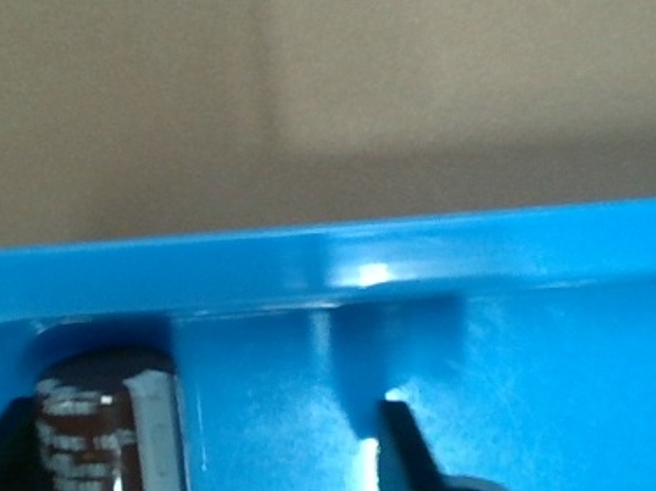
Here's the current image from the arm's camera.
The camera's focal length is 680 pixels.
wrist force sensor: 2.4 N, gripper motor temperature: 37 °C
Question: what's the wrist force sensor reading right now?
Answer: the wrist force sensor reads 2.4 N.

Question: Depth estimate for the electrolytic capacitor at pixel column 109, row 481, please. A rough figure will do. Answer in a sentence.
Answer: It's 13 cm away.

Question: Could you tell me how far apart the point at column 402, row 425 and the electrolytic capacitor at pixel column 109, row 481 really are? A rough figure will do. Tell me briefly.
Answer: Approximately 6 cm.

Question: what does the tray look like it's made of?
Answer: it looks like shiny plastic.

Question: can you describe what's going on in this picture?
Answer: a blue tray with a raised rim sits against a plain tan-brown surface. a dark brown cylinder with pale markings and a light stripe is in the lower left, and a dark shape pokes in at the bottom edge. the image is a bit blurry, with some glare on the blue.

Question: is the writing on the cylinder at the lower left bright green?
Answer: no, it's whitish

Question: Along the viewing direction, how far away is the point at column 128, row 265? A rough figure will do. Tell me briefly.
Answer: Maybe 12 cm.

